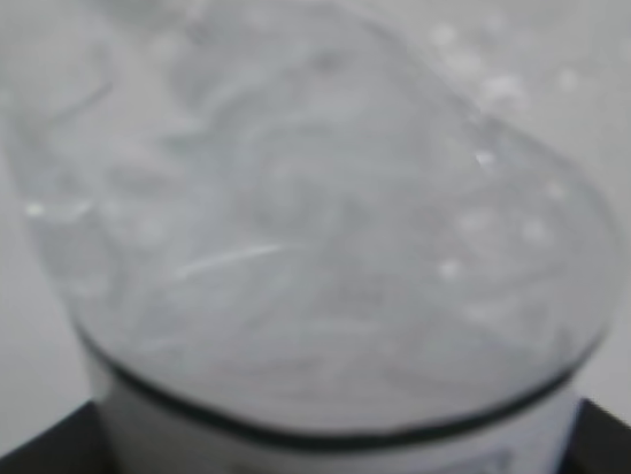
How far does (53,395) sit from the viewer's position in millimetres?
315

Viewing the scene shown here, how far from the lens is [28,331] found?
1.061 ft

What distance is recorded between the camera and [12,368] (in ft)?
1.001

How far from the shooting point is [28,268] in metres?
0.345

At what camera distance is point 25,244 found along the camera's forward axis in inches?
13.82

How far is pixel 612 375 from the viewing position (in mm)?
361

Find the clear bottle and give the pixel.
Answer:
(322, 260)

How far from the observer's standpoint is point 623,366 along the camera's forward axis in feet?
1.176
